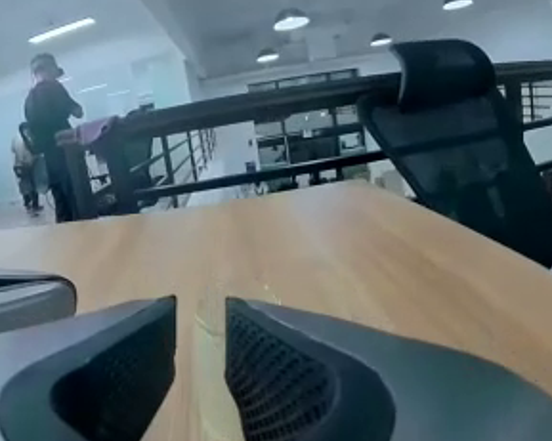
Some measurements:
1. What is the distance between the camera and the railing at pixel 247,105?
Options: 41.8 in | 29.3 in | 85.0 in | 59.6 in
29.3 in
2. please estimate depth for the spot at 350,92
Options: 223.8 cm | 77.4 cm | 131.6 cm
77.4 cm
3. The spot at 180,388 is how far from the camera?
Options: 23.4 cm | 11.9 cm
23.4 cm
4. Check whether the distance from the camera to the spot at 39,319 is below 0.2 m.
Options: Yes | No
Yes
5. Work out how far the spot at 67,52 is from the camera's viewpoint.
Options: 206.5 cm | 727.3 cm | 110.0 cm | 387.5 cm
387.5 cm
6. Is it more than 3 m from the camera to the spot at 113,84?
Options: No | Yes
Yes
